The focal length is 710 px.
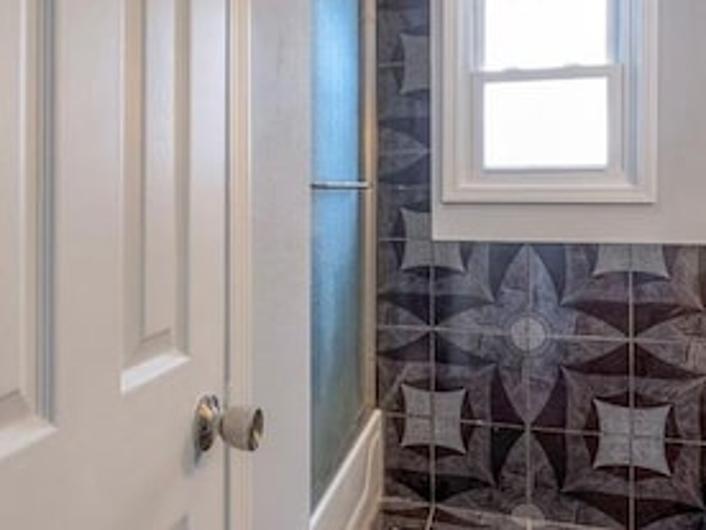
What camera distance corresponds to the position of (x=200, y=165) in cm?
75

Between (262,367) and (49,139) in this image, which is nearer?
(49,139)

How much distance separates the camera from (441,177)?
273 cm

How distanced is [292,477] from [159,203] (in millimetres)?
638

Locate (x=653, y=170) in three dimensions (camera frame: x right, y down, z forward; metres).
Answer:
(1.02, -0.34, 2.57)

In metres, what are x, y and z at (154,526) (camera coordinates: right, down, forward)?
(-0.19, 0.25, 0.68)

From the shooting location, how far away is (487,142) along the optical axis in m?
2.72

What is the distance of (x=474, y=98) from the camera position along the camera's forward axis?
270cm

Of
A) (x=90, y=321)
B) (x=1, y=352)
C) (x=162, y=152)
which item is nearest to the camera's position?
(x=1, y=352)

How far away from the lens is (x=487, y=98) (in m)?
2.71

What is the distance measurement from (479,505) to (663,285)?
1028 mm

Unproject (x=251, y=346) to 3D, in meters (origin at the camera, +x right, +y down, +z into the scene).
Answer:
(-0.14, 0.11, 0.93)

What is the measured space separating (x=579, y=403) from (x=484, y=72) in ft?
4.08

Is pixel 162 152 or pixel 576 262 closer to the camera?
pixel 162 152

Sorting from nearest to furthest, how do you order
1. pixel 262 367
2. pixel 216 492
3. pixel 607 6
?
pixel 216 492, pixel 262 367, pixel 607 6

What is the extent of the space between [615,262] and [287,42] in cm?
188

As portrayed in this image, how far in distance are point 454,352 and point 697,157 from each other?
107 cm

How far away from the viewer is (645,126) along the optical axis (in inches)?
101

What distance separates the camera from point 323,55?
2.07 meters

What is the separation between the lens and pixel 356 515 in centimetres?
244

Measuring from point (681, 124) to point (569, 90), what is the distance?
39cm

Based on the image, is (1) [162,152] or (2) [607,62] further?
(2) [607,62]

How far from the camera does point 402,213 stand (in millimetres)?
2768
